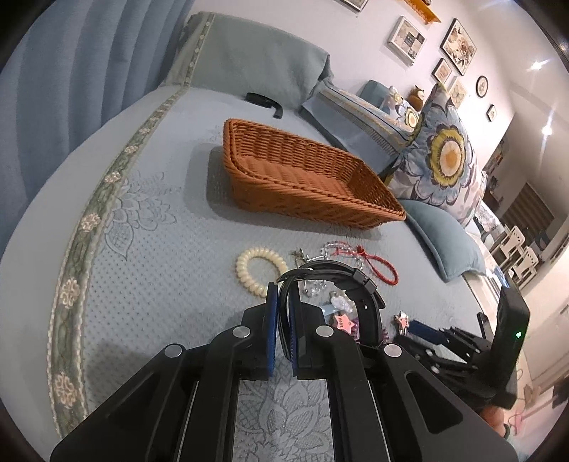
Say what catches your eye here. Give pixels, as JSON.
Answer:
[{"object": "black watch", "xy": [341, 280]}]

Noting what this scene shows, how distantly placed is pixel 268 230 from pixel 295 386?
173 mm

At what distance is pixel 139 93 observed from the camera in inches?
21.68

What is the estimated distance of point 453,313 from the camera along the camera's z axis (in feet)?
1.052

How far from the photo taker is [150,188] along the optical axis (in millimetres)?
230

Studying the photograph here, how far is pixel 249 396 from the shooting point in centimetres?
12.8

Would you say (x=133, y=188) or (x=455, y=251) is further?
(x=455, y=251)

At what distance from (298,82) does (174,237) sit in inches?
45.00

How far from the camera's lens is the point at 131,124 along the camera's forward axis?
1.116 ft

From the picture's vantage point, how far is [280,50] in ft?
2.733

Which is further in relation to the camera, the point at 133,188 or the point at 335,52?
the point at 335,52

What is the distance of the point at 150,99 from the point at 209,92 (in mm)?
330

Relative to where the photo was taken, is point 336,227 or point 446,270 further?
point 446,270

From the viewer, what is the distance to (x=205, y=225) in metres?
0.224

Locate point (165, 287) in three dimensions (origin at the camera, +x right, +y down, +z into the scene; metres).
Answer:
(-0.099, 0.044, 0.160)

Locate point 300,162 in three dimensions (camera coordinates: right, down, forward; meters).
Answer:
(0.031, -0.133, 0.389)

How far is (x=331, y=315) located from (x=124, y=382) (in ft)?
0.629

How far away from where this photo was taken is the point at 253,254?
0.707 feet
